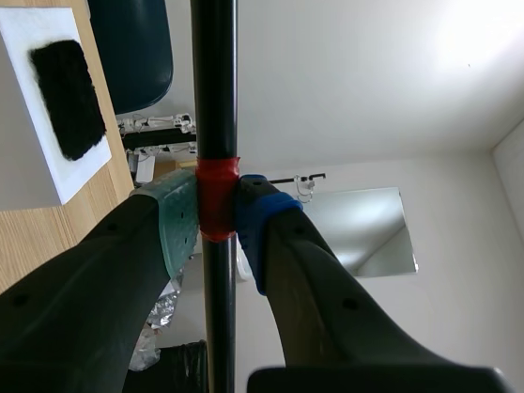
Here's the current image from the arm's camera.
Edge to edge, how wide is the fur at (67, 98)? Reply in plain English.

The true width of the fur at (67, 98) is 4.0 centimeters.

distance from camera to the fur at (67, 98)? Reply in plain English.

The distance from the camera to the fur at (67, 98) is 30.0 centimeters.

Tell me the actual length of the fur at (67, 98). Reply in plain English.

The maximum extent of the fur at (67, 98) is roughly 9.2 centimeters.

